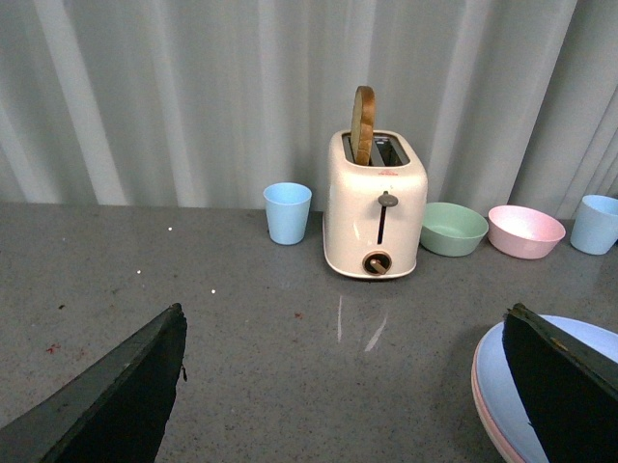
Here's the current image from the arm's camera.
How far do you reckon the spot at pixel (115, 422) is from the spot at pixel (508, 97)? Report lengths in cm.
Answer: around 71.3 cm
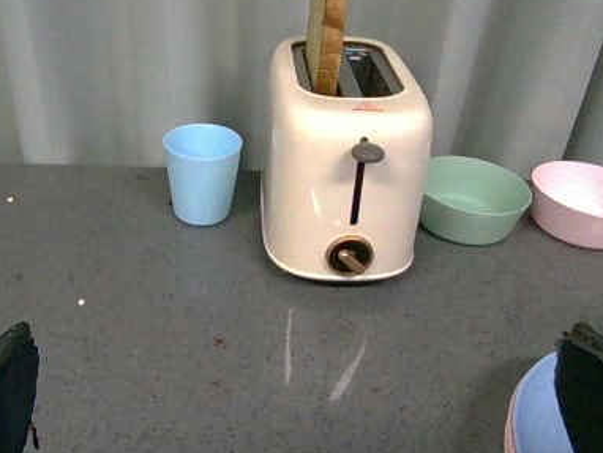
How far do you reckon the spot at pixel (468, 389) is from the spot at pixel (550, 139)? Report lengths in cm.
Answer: around 37.9 cm
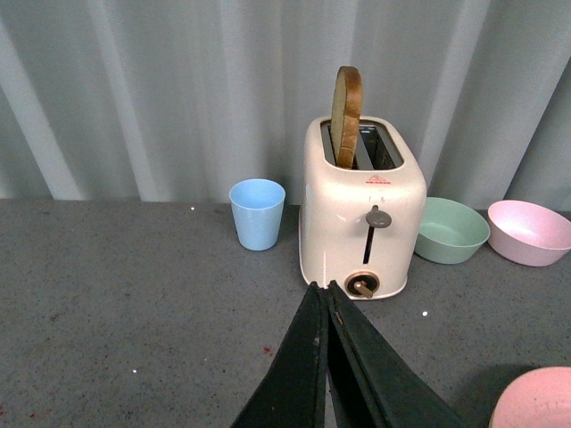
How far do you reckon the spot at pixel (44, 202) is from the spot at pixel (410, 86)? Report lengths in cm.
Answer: around 64.0 cm
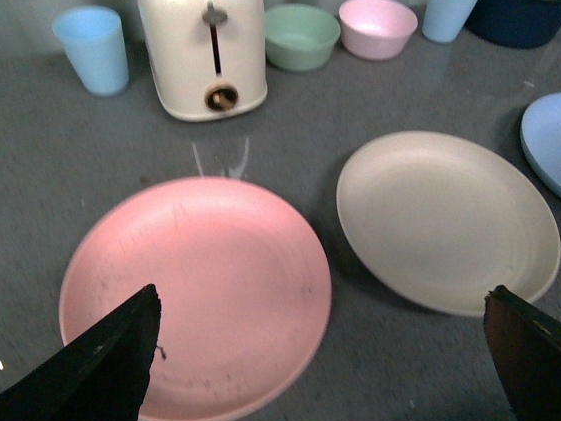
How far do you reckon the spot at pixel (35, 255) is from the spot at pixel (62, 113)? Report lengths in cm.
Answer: around 21.0 cm
